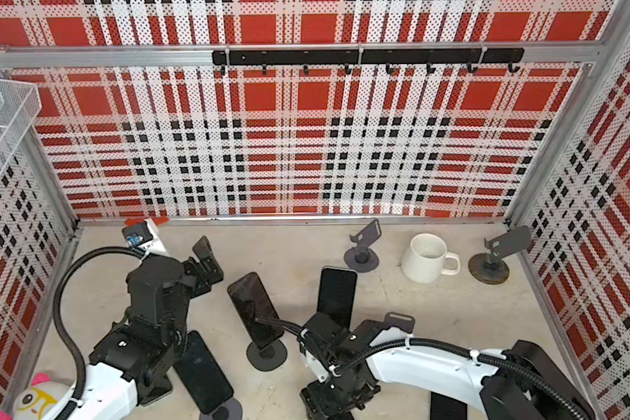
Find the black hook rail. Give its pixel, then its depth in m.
(470, 57), 0.897 m
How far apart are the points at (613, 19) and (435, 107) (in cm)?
33.5
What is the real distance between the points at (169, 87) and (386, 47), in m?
0.448
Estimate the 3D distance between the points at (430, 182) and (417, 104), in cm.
24.3
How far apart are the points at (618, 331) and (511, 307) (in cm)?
20.2
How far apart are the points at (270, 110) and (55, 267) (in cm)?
67.5
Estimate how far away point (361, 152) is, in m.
1.139
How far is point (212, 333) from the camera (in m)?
1.035
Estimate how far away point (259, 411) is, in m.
0.910
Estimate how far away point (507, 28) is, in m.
0.893
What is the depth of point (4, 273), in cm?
99.1
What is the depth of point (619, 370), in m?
0.912
